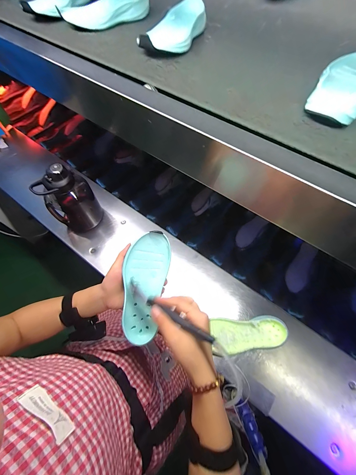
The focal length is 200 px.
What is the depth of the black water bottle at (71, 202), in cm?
61.5
